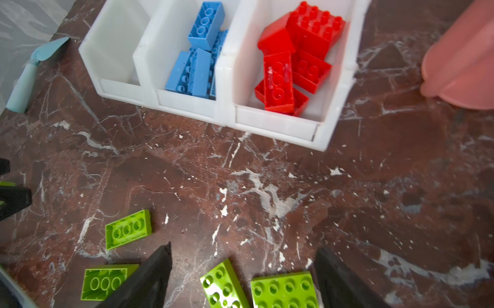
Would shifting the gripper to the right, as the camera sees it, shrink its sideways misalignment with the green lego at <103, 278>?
No.
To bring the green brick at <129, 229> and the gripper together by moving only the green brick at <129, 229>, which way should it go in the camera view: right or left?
Right.
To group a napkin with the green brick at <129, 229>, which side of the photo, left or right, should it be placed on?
Left.
